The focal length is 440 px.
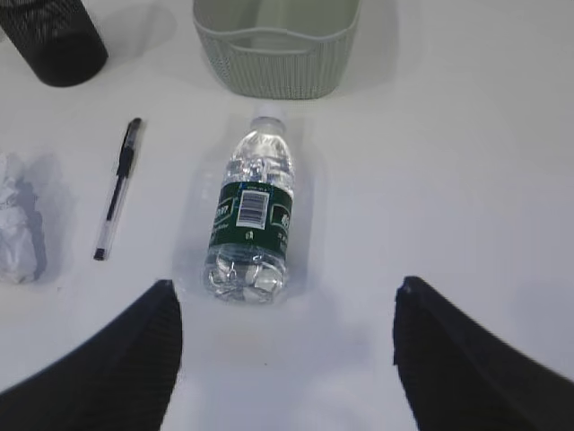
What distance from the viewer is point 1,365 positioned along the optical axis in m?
0.34

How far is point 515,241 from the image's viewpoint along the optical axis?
368 mm

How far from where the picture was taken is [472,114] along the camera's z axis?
0.43 meters

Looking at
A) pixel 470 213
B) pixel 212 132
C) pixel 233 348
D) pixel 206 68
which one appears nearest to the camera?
pixel 233 348

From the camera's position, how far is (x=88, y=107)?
1.524ft

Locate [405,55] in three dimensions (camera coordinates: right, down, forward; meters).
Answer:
(0.127, -0.155, 0.479)

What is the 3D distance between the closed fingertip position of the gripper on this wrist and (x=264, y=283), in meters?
0.20

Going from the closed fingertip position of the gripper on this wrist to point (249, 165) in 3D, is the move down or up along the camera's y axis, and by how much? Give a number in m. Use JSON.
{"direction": "up", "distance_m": 0.052}

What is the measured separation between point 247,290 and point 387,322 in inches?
4.44

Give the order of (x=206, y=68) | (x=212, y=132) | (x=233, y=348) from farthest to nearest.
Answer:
(x=206, y=68) > (x=212, y=132) > (x=233, y=348)

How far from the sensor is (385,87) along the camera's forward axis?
0.46 m

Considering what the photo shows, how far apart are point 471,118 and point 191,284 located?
306mm

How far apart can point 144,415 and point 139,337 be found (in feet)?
0.06

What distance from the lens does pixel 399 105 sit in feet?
1.46

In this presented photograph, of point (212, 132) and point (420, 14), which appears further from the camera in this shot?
point (420, 14)

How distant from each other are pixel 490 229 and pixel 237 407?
0.811 feet

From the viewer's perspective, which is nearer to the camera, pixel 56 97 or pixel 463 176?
pixel 463 176

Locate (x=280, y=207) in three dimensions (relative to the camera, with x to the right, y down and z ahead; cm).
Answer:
(-0.7, 0.7, 33.9)

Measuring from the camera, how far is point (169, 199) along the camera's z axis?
0.40 metres

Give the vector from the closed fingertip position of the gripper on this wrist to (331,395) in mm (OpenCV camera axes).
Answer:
(32, 116, 197)

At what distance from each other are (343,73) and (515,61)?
0.19 m

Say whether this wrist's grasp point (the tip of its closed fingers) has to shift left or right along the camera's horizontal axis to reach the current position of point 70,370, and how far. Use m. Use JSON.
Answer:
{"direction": "left", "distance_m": 0.036}

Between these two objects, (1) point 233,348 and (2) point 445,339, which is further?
(1) point 233,348

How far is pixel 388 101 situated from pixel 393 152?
6.4cm

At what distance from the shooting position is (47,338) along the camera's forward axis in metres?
0.35

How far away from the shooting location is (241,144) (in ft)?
1.23

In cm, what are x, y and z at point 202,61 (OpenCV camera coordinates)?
(-9.6, -15.2, 49.0)
